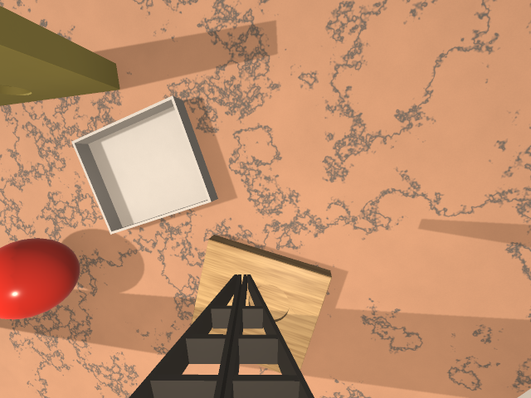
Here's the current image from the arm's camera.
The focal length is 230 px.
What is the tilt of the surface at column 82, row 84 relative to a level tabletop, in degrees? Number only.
90

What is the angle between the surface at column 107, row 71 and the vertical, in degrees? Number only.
0

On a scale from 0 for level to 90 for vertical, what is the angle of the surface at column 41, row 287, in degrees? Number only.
63

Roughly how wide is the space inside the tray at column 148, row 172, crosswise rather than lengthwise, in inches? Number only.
3.2

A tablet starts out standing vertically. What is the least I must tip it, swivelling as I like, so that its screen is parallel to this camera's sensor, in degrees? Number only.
76

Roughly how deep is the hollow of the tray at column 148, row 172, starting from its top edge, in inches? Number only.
0.5

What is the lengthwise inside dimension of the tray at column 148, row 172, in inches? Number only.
3.8

